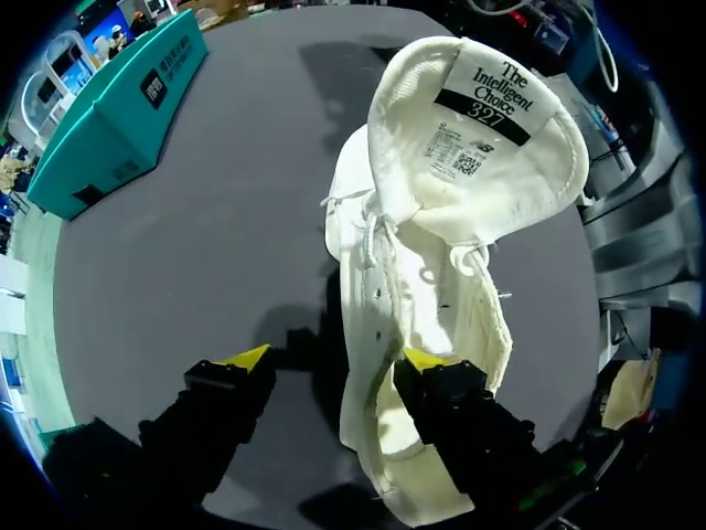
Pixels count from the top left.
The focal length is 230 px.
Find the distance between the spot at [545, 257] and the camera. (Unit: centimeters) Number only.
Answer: 20.4
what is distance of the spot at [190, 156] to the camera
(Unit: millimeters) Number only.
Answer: 219
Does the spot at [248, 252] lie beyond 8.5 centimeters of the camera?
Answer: Yes.
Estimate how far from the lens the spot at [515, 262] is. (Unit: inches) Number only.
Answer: 7.9
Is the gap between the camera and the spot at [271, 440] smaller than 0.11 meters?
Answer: No.
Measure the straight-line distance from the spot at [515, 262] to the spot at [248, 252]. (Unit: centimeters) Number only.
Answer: 26.8
